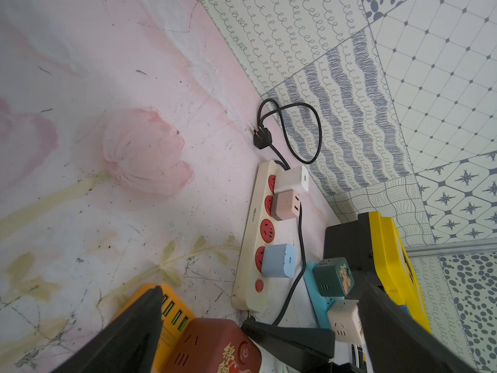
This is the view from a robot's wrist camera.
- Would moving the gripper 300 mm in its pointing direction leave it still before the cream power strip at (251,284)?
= no
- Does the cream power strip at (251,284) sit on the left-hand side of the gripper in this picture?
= yes
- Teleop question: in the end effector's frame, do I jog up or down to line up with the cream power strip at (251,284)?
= down
